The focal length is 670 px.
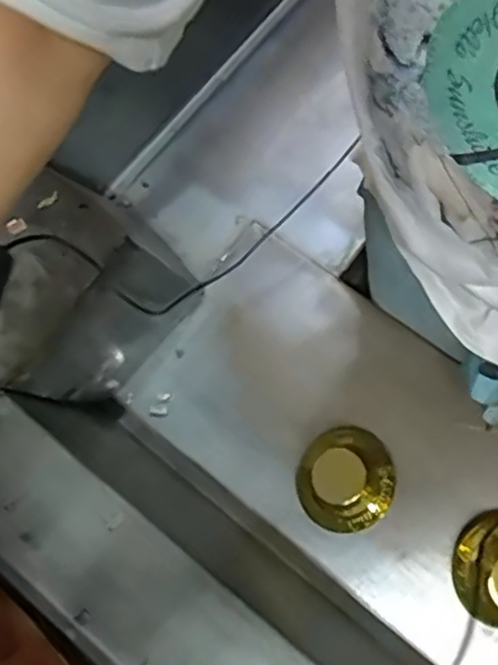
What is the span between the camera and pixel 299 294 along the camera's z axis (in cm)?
77.8

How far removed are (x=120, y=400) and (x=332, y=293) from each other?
262 mm

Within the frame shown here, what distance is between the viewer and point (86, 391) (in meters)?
0.688

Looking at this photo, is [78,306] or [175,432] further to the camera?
[175,432]

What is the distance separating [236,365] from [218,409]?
5.3cm

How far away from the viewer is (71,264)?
0.621m

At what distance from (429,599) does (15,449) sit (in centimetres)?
40.8

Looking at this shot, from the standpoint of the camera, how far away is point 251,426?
29.74 inches

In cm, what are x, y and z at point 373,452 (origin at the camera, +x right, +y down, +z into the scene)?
(12.6, 11.8, 66.6)

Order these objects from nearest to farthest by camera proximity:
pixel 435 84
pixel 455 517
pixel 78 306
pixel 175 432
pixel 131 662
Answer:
pixel 435 84, pixel 131 662, pixel 78 306, pixel 455 517, pixel 175 432

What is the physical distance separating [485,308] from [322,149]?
435 mm

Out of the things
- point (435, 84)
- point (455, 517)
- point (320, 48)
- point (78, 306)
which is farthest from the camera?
point (320, 48)

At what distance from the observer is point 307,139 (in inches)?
32.04

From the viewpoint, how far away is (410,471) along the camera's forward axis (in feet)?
2.300

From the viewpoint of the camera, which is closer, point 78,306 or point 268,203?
point 78,306

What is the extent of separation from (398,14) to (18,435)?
0.456 meters

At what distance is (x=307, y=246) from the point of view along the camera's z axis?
77.3cm

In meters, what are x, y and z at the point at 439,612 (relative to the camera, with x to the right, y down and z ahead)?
(0.188, 0.272, 0.652)

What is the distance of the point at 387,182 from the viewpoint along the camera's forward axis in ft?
1.152

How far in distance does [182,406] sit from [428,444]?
10.65 inches

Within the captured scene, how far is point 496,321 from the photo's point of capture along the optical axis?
0.419 m

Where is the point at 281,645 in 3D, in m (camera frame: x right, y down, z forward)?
(0.027, 0.228, 0.508)
